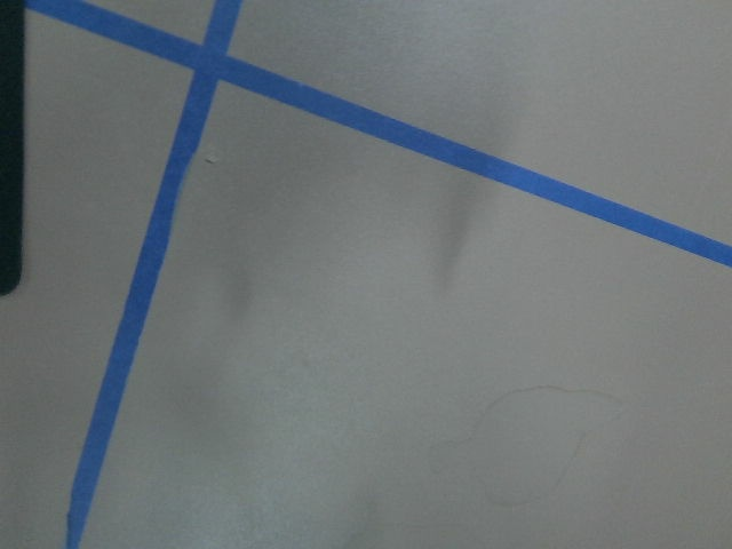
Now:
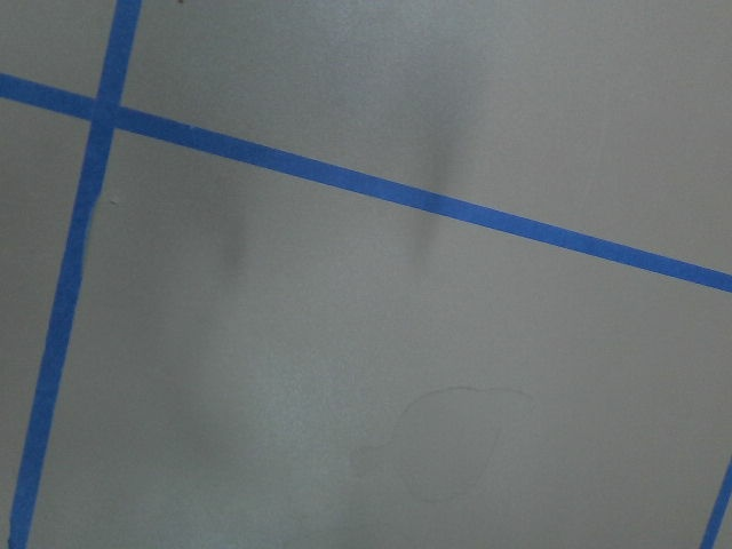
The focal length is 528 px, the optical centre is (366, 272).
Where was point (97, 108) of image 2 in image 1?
[202, 55]
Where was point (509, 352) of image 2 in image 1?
[602, 356]
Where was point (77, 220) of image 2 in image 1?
[169, 177]
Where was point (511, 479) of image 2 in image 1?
[588, 489]
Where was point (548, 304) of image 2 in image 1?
[648, 308]
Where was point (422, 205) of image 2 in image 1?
[531, 191]
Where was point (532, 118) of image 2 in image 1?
[655, 106]
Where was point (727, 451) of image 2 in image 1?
out of view
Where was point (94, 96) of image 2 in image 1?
[200, 42]
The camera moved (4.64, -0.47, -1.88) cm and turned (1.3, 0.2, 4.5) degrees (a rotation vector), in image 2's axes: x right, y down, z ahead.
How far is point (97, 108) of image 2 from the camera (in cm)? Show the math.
Match in image 1: (202, 55)
Lens distortion: small
Corrected for the turn = (202, 55) rotated by (-1.3, -0.2, -4.5) degrees = (185, 82)
Disparity in x = 185 - 97 = 88 px
Pixels from centre = 185 - 366 = -181 px
Depth = (focal length * move right - pixels from centre * move ahead) / disparity = (528 * 4.64 - (-181) * (-1.88)) / 88 = (2449.92 - 340.28) / 88 = 2109.64 / 88 = 24.0 cm
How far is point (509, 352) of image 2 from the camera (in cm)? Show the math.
Match in image 1: (602, 356)
Lens distortion: small
Corrected for the turn = (602, 356) rotated by (-1.3, -0.2, -4.5) degrees = (607, 349)
Disparity in x = 607 - 509 = 98 px
Pixels from centre = 607 - 366 = 241 px
Depth = (focal length * move right - pixels from centre * move ahead) / disparity = (528 * 4.64 - 241 * (-1.88)) / 98 = (2449.92 - (-453.08)) / 98 = 2903 / 98 = 29.6 cm
